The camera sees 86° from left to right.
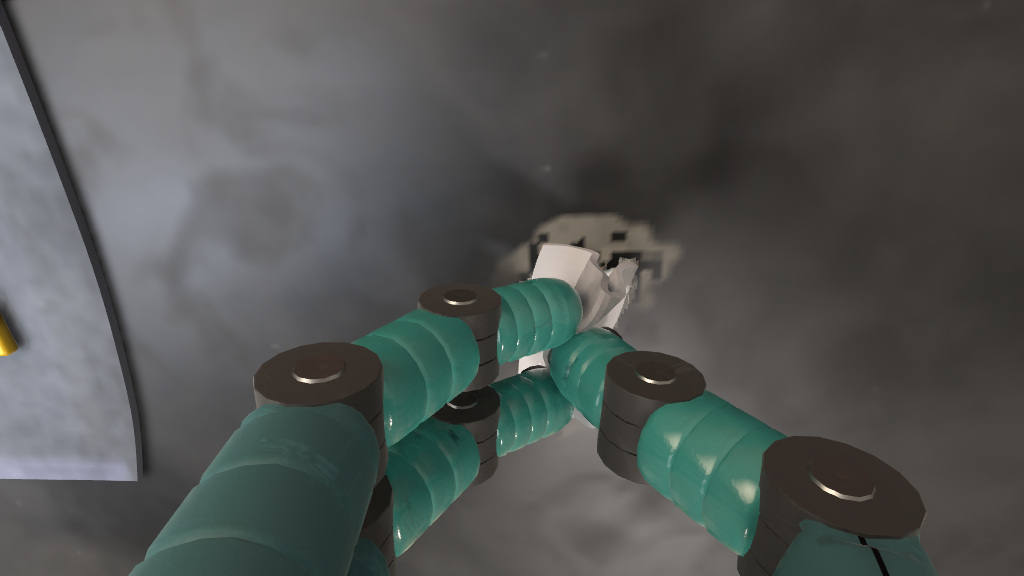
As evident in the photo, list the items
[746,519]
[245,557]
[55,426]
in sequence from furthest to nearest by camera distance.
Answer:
[55,426] → [746,519] → [245,557]

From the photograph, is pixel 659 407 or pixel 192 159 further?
pixel 192 159

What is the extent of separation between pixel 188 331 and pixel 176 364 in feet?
0.041

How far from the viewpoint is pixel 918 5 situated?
10.9cm

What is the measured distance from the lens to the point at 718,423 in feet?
0.289

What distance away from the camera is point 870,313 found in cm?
13.4

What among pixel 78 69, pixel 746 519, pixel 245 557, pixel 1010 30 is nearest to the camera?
pixel 245 557

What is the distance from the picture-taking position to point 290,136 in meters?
0.131

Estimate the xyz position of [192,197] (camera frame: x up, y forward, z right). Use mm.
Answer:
(23, 139, -81)

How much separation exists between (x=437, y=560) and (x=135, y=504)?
0.102 metres

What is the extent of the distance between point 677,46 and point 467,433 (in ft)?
0.298

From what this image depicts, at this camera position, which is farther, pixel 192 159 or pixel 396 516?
pixel 192 159

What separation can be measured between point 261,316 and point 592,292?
9.1cm

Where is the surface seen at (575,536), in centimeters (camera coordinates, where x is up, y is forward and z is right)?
(-7.7, 17.0, 2.0)

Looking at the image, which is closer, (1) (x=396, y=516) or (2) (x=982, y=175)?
(1) (x=396, y=516)

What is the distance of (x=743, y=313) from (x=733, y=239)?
0.065 ft

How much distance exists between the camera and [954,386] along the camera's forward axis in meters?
0.139

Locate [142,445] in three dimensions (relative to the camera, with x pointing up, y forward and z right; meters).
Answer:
(-0.049, 0.172, -0.116)

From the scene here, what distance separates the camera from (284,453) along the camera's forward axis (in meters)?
0.060

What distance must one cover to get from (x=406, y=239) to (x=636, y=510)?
0.104 metres

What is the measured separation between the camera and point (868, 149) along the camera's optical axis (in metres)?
0.120

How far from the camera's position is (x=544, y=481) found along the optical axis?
16.3 cm

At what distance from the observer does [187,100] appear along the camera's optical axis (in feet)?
0.426
